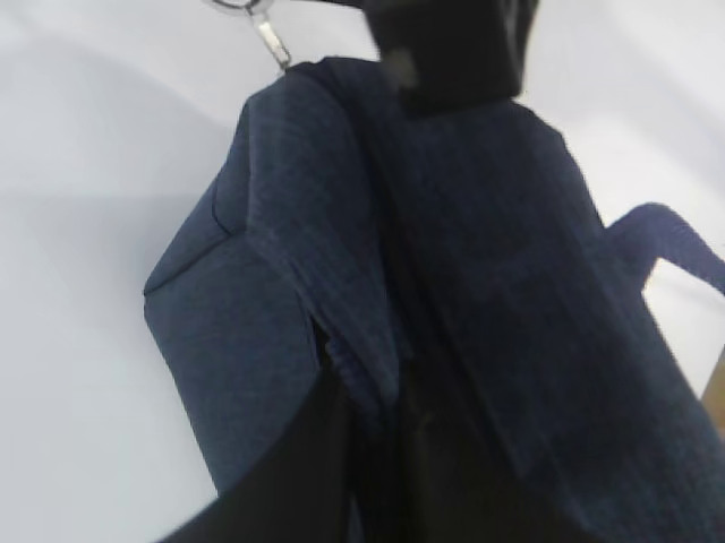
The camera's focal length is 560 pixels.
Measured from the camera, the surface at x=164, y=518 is 10.4 in away.
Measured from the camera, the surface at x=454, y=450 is 3.2 in away.
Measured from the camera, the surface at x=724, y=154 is 15.7 in away.
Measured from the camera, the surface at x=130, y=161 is 10.7 in away.
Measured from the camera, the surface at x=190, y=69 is 11.2 in away.
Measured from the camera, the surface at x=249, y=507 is 2.7 in away.
